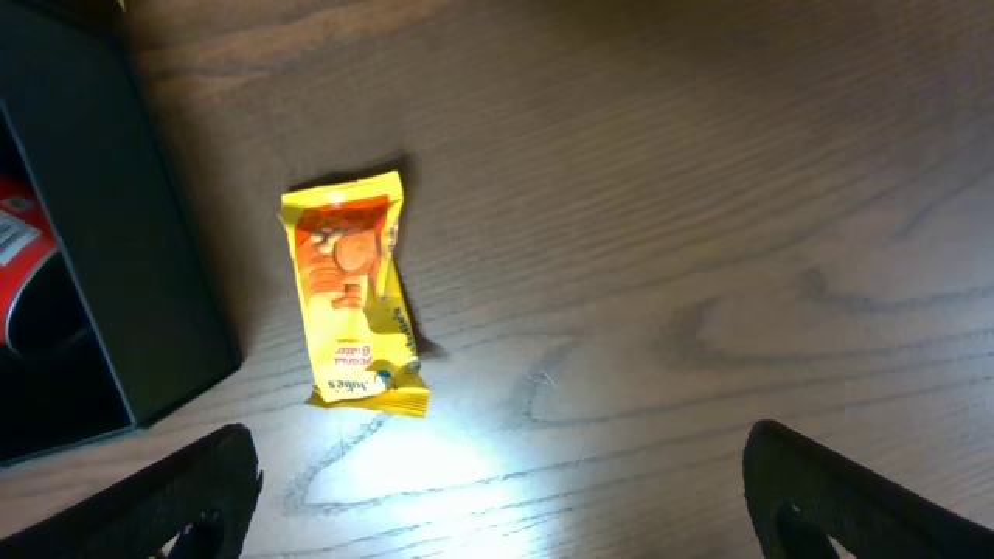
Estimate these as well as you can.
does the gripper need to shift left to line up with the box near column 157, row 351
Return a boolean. True
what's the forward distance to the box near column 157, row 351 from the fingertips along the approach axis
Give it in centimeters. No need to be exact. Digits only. 11
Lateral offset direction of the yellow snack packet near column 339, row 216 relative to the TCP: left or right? left
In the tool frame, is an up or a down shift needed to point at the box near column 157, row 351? down
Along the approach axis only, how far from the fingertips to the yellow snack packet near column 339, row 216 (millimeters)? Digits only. 162
